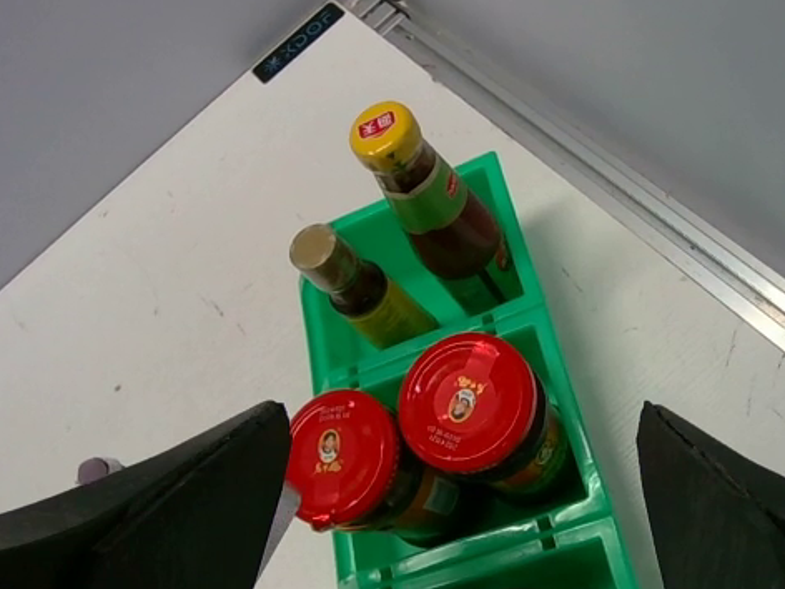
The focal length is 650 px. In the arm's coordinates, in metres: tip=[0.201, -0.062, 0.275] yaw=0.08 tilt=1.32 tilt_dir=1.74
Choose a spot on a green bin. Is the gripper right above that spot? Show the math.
Green bin: pixel (614, 563)
Where the gripper would land: (606, 534)
Gap right in the picture ≈ 0.003 m
Gap up in the picture ≈ -0.013 m
Picture right, in the arm's axes = (cos(yaw), sin(yaw)) = (cos(0.08), sin(0.08)) = (0.997, 0.080)
Picture up, in the arm's axes = (-sin(yaw), cos(yaw)) = (-0.080, 0.997)
Move = gap right × picture right + gap up × picture up = 0.003 × (0.997, 0.080) + (-0.013) × (-0.080, 0.997) = (0.004, -0.013) m
New position = tip + move = (0.201, -0.062) + (0.004, -0.013) = (0.205, -0.075) m
Length of the move = √(0.004² + (-0.013)²) = 0.014 m
Lined up (within 0.02 m)? 0.014 < 0.02, so yes
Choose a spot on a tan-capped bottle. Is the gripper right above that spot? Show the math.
Tan-capped bottle: pixel (320, 252)
Where the gripper would land: (606, 534)
Gap right in the picture ≈ -0.127 m
Gap up in the picture ≈ 0.138 m
Picture right, in the arm's axes = (cos(yaw), sin(yaw)) = (cos(0.08), sin(0.08)) = (0.997, 0.080)
Picture up, in the arm's axes = (-sin(yaw), cos(yaw)) = (-0.080, 0.997)
Move = gap right × picture right + gap up × picture up = -0.127 × (0.997, 0.080) + 0.138 × (-0.080, 0.997) = (-0.138, 0.127) m
New position = tip + move = (0.201, -0.062) + (-0.138, 0.127) = (0.063, 0.065) m
Length of the move = √((-0.138)² + 0.127²) = 0.188 m
Lined up (within 0.02 m)? 0.188 ≥ 0.02, so no
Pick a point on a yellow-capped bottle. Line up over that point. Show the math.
Yellow-capped bottle: pixel (386, 135)
Where the gripper would land: (606, 534)
Gap right in the picture ≈ -0.071 m
Gap up in the picture ≈ 0.166 m
Picture right, in the arm's axes = (cos(yaw), sin(yaw)) = (cos(0.08), sin(0.08)) = (0.997, 0.080)
Picture up, in the arm's axes = (-sin(yaw), cos(yaw)) = (-0.080, 0.997)
Move = gap right × picture right + gap up × picture up = -0.071 × (0.997, 0.080) + 0.166 × (-0.080, 0.997) = (-0.084, 0.160) m
New position = tip + move = (0.201, -0.062) + (-0.084, 0.160) = (0.117, 0.098) m
Length of the move = √((-0.084)² + 0.160²) = 0.181 m
Lined up to begin with (within 0.02 m)? 0.181 ≥ 0.02, so no
